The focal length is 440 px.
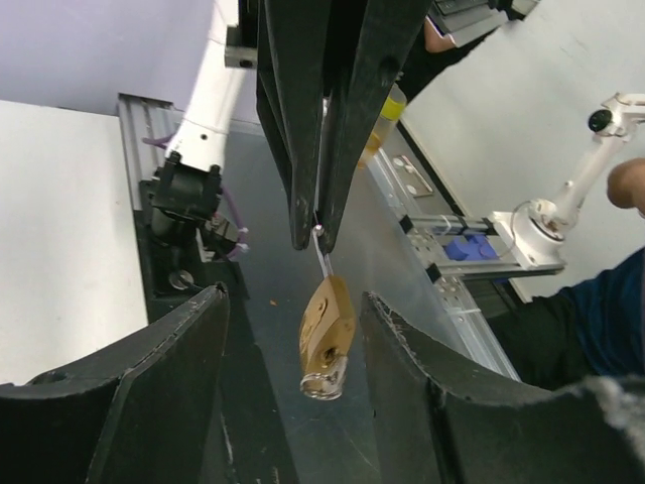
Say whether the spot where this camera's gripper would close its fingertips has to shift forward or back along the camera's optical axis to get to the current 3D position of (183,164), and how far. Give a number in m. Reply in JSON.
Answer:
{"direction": "forward", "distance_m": 0.343}

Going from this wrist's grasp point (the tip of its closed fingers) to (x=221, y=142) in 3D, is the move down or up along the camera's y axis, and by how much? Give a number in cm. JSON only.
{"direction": "up", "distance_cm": 13.2}

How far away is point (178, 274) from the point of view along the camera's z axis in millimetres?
569

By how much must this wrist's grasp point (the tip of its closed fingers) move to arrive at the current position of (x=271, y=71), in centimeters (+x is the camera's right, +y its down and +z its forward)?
(-1.1, -9.0, 3.3)

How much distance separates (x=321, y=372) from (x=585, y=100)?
7.771ft

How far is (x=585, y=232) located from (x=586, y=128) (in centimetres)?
48.6

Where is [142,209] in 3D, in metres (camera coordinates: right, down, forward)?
(-0.257, -0.047, 0.612)

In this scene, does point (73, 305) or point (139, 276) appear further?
point (139, 276)

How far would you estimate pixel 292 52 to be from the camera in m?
0.148

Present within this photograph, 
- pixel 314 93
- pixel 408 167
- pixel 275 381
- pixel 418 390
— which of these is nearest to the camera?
pixel 418 390

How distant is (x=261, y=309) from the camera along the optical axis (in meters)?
0.602

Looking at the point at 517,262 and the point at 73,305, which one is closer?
the point at 73,305

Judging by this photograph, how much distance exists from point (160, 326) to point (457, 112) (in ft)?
9.162

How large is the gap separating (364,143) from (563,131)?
234.4cm

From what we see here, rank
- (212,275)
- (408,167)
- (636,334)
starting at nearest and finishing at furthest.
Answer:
(212,275) < (636,334) < (408,167)

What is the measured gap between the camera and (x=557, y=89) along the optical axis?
217.0cm

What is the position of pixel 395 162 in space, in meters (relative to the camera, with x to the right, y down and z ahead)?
(0.437, -0.476, 2.653)

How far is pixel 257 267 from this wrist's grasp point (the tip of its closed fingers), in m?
0.507

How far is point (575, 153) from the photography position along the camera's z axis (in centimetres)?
211.1

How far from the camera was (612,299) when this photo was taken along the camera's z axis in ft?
3.002

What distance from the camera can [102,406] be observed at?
6.1 centimetres

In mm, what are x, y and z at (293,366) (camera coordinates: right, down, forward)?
(-38, 163, 568)

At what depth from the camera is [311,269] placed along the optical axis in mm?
696

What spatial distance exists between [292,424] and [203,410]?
1.432ft

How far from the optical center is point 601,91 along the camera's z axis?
2.017 m

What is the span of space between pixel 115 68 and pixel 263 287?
437 millimetres
